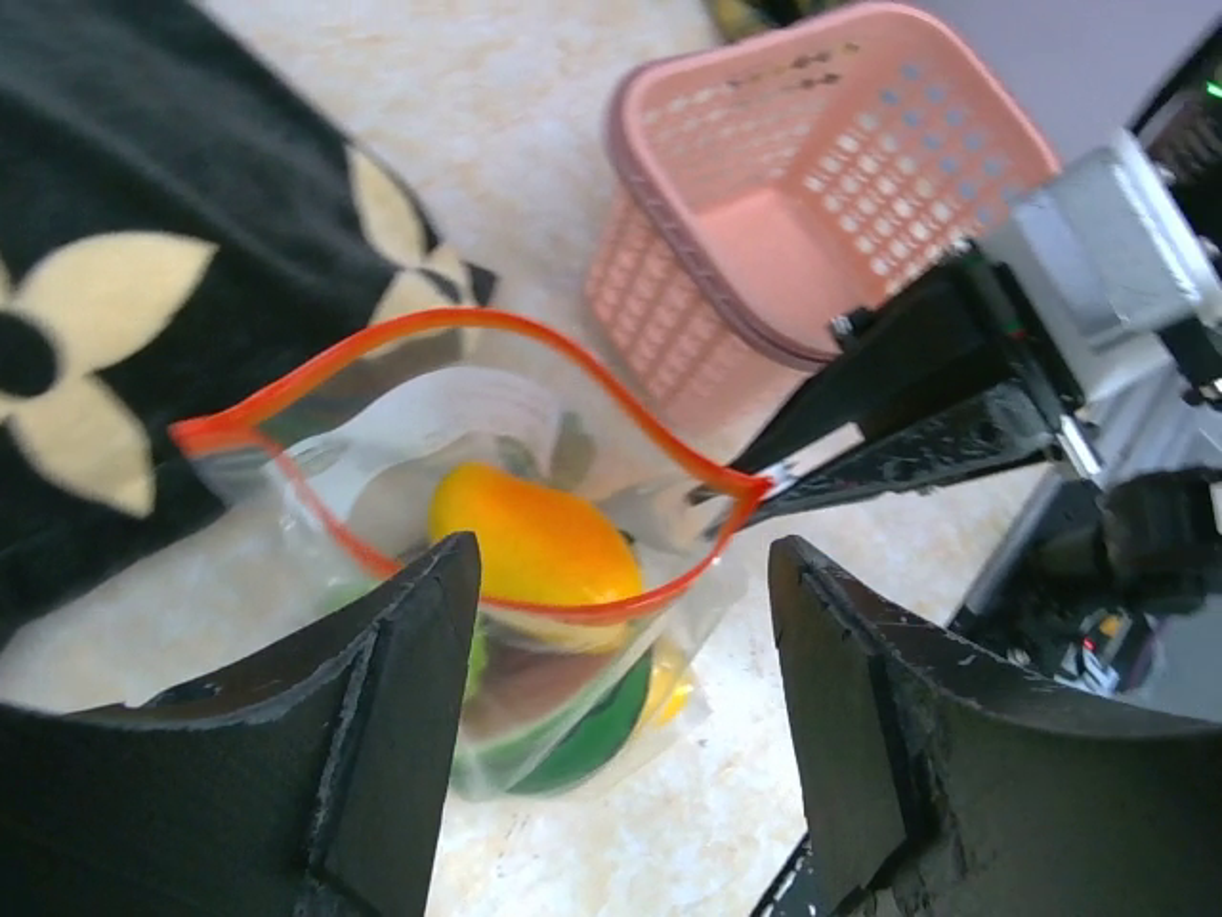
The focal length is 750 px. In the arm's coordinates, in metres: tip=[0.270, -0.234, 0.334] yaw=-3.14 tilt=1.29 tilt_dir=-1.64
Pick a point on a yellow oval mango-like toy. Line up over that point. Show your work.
Yellow oval mango-like toy: at (554, 553)
Where the gripper would land: (526, 664)
Error right in the image ≈ 0.012 m
Error up in the image ≈ 0.051 m
Image right, in the arm's axes = (cos(yaw), sin(yaw)) = (cos(-3.14), sin(-3.14)) = (-1.000, -0.002)
Image up, in the arm's axes = (-sin(yaw), cos(yaw)) = (0.002, -1.000)
Move = error right * image right + error up * image up = 0.012 * (-1.000, -0.002) + 0.051 * (0.002, -1.000) = (-0.012, -0.051) m
Target = tip + move = (0.270, -0.234) + (-0.012, -0.051) = (0.258, -0.285) m
Distance to move = sqrt((-0.012)^2 + (-0.051)^2) = 0.052 m
Already lined up (within 0.02 m)? 0.052 >= 0.02, so no
